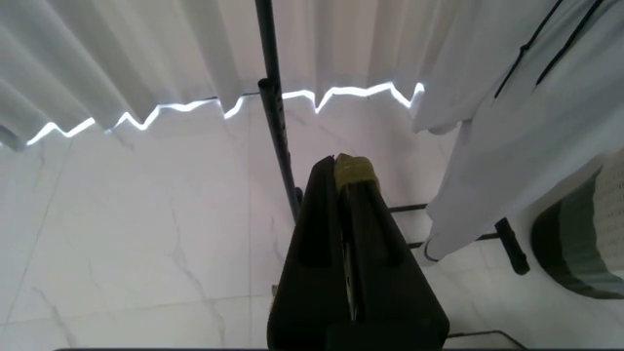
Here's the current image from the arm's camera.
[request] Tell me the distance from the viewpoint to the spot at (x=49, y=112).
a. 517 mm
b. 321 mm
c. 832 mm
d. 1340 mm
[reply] d
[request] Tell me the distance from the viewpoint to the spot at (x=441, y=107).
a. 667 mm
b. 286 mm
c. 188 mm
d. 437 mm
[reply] a
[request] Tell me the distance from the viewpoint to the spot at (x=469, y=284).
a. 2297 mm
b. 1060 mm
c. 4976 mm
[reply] b
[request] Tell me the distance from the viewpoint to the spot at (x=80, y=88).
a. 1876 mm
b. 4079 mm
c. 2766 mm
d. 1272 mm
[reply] d
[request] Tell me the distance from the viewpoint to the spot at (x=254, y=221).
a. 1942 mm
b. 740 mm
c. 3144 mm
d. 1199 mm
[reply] d
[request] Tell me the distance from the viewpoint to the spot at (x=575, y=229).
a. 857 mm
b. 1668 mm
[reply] a
